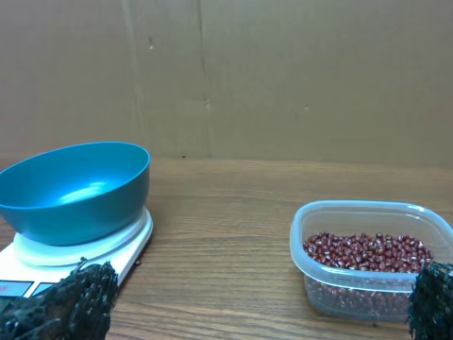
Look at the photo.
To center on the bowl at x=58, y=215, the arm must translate left.
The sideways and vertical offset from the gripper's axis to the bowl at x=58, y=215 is 20.2cm to the left and 9.2cm down.
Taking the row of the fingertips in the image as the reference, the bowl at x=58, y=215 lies above it.
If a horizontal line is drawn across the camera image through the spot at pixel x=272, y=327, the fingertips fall above it.
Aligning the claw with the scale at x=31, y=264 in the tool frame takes 25.0cm to the left and 15.4cm down.
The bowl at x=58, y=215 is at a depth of 29.3cm.
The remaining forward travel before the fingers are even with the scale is 17.5cm.
